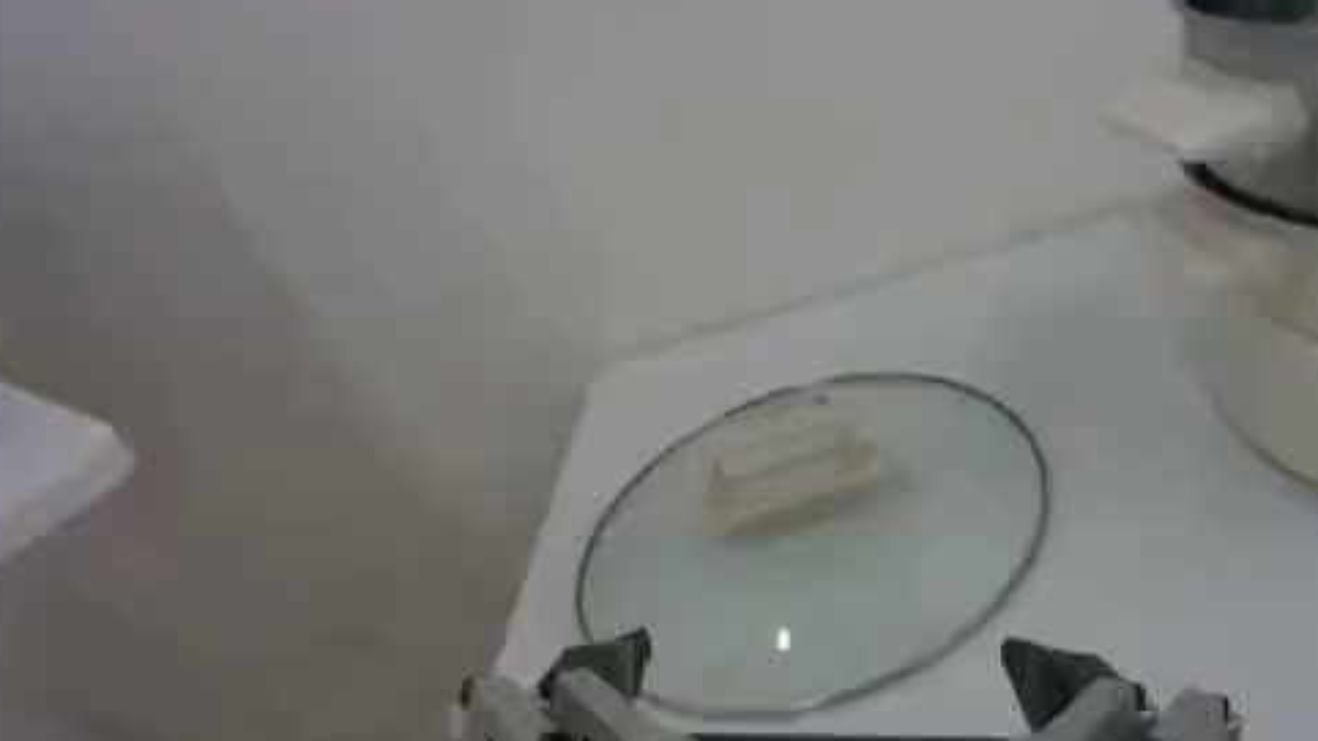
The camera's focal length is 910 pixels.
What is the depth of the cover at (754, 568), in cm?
51.9
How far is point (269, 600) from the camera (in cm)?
100.5
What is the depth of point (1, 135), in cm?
72.0
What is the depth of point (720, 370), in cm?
72.9
